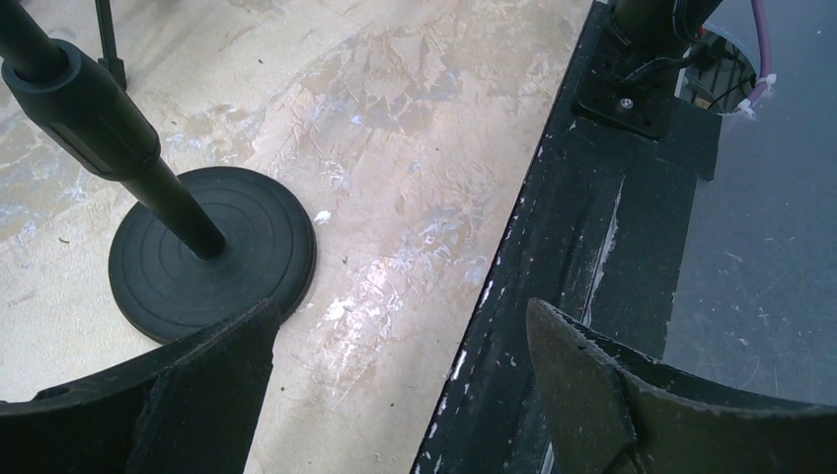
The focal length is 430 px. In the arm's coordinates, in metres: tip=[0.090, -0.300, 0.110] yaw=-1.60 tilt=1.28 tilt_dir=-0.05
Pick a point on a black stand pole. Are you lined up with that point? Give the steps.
Black stand pole: pixel (182, 288)
Where the gripper would land if it went straight down: (393, 357)
Gap right in the picture: about -0.113 m
Gap up in the picture: about 0.030 m
Picture right, in the arm's axes = (cos(yaw), sin(yaw)) = (cos(-1.60), sin(-1.60)) = (-0.029, -1.000)
Picture up, in the arm's axes = (-sin(yaw), cos(yaw)) = (1.000, -0.029)
Move = gap right * picture right + gap up * picture up = -0.113 * (-0.029, -1.000) + 0.030 * (1.000, -0.029) = (0.033, 0.112) m
Target = tip + move = (0.090, -0.300) + (0.033, 0.112) = (0.123, -0.188) m
Length of the move = sqrt(0.033^2 + 0.112^2) = 0.117 m
Lined up (within 0.02 m)? 0.117 >= 0.02, so no
